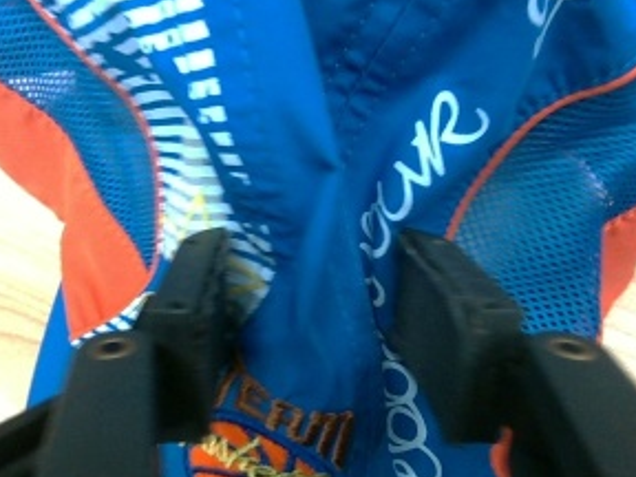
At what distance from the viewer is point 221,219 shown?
94 millimetres

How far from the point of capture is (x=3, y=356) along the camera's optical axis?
149 millimetres

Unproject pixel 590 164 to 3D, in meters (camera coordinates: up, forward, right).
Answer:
(0.017, 0.116, 0.062)

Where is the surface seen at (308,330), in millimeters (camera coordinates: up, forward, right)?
(-17, 91, -2)

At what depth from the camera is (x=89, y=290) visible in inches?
4.83

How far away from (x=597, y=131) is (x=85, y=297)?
0.14 meters

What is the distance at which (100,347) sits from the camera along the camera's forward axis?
0.211 ft

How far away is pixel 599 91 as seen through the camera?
4.99 inches

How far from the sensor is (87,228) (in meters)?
0.12

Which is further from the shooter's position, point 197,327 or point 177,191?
point 177,191

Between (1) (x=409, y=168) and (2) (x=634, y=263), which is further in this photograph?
(2) (x=634, y=263)

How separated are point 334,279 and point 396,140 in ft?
0.10

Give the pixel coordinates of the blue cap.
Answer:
(336, 138)

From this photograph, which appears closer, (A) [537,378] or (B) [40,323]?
(A) [537,378]

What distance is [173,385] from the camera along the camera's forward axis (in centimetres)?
7.2

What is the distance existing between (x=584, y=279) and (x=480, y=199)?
0.03 meters

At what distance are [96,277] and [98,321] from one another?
0.040ft

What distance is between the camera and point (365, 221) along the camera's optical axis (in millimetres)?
101
